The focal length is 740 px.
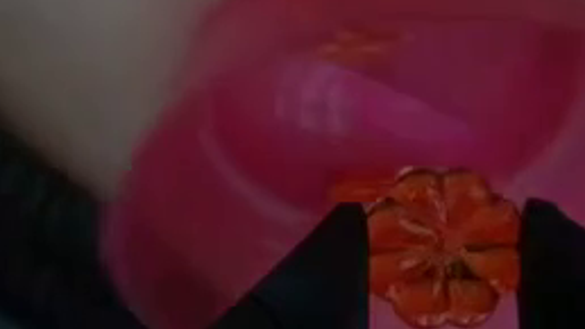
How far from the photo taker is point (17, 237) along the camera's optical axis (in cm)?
16.3

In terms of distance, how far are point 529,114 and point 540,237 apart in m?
0.086

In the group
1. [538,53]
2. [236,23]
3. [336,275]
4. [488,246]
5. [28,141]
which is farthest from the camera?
[28,141]

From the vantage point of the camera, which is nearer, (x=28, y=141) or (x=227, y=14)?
(x=227, y=14)

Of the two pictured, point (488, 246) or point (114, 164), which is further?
point (114, 164)

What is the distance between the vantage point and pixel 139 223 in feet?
0.485

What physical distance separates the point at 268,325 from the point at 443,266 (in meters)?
0.040

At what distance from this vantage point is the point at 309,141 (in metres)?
0.178

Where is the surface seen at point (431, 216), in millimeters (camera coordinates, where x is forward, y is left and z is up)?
(105, -20, -7)

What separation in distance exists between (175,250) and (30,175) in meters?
0.040

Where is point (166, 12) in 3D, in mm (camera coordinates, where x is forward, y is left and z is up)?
(156, 26, 32)

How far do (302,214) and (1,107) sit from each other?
3.00 inches

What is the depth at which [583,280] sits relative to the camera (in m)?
0.077

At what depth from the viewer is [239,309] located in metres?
0.074

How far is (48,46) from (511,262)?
0.108 m

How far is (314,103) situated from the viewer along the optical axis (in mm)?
169

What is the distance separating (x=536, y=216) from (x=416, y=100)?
0.246 ft

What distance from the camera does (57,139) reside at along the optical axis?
18.2 centimetres

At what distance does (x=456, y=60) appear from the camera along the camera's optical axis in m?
0.161

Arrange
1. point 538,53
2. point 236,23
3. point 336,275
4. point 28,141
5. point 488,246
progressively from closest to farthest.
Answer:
point 336,275 < point 488,246 < point 236,23 < point 538,53 < point 28,141

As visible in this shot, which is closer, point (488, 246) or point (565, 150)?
point (488, 246)

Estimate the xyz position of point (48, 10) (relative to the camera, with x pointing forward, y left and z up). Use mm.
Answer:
(154, 50, 32)

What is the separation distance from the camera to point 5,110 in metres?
0.174
